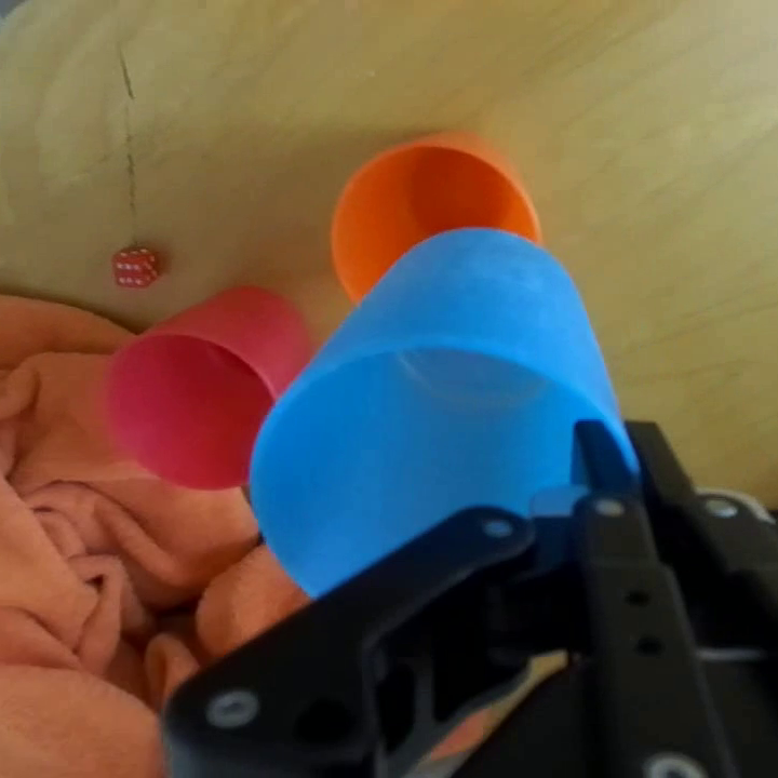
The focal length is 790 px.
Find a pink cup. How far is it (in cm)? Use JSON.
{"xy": [199, 376], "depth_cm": 38.8}
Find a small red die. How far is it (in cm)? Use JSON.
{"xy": [136, 271], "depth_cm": 37.8}
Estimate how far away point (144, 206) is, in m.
0.379
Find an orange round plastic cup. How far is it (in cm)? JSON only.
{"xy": [439, 185], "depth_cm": 35.4}
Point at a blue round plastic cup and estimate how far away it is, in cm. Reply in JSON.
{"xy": [419, 423], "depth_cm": 21.5}
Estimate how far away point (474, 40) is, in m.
0.333
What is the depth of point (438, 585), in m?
0.105
